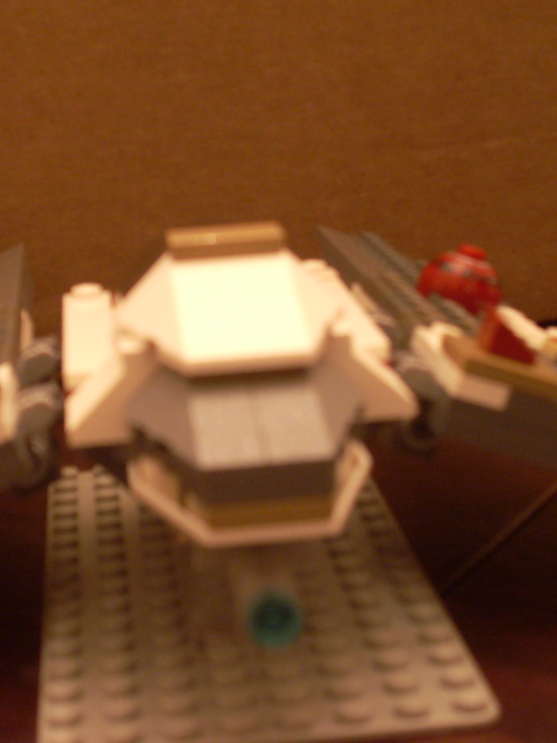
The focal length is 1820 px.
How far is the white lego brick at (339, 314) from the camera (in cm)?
29.2
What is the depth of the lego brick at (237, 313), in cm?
24.0
